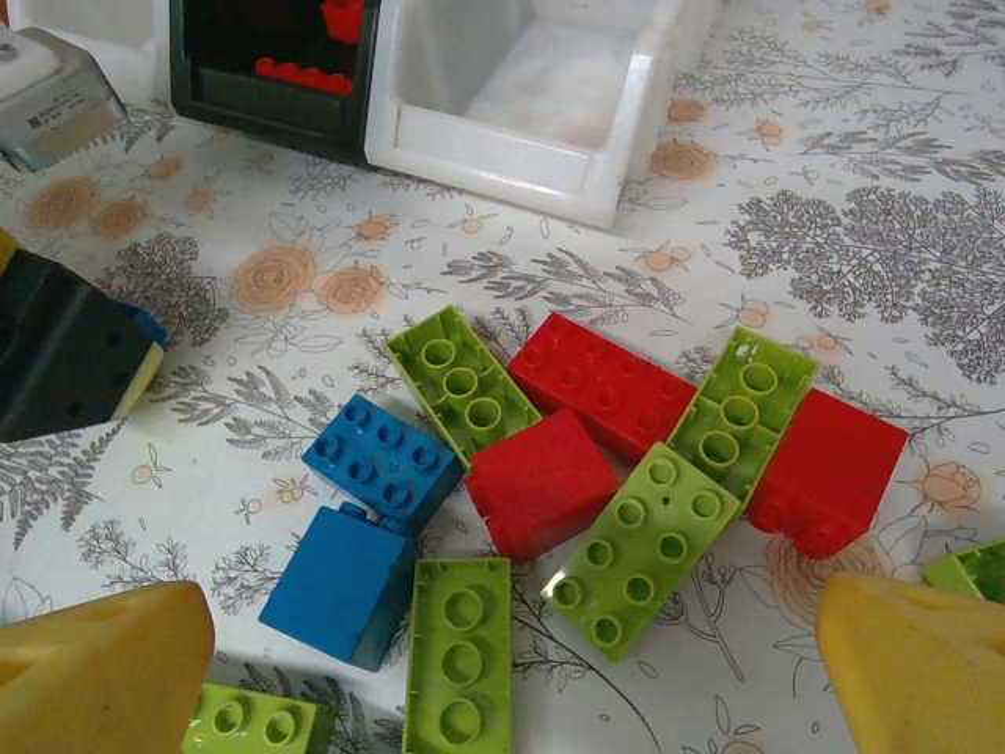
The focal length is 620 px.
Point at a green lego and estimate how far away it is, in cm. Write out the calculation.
Pixel: (661, 522)
Endpoints: (577, 627), (701, 471)
Span in pixels = √((701 - 577)² + (627 - 471)²) = 199 px
True span ≈ 6.2 cm
Distance = focal length · true span / span in pixels = 620 · 6.2 / 199 = 19.3 cm
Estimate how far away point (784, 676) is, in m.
0.187
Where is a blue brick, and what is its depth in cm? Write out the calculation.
Pixel: (339, 600)
Endpoints: (317, 647), (376, 524)
Span in pixels = √((376 - 317)² + (647 - 524)²) = 136 px
True span ≈ 3.8 cm
Distance = focal length · true span / span in pixels = 620 · 3.8 / 136 = 17.3 cm
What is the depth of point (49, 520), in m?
0.237
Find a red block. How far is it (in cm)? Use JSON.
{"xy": [542, 483], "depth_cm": 19.4}
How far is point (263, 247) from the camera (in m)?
0.301
